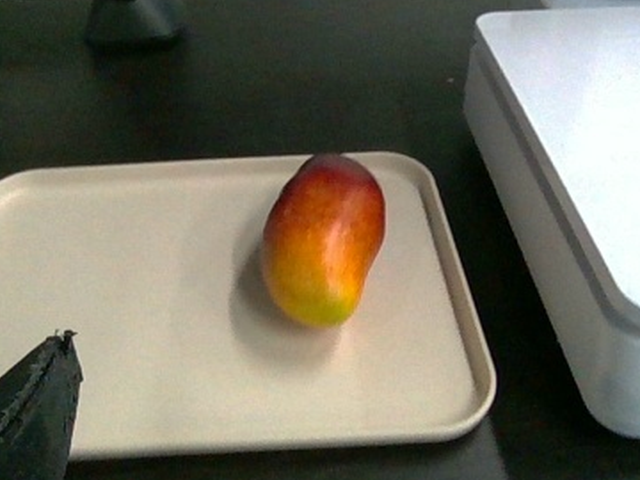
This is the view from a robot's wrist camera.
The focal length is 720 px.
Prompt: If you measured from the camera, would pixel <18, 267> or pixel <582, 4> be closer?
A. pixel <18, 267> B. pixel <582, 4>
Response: A.

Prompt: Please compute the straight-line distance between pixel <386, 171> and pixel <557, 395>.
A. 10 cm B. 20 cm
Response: B.

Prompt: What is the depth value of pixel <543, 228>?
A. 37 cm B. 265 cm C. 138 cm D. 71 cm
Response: A.

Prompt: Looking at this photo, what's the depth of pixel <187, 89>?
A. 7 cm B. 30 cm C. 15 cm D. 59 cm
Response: D.

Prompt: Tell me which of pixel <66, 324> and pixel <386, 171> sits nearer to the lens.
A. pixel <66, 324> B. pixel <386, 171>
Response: A.

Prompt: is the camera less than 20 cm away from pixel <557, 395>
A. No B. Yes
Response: A.

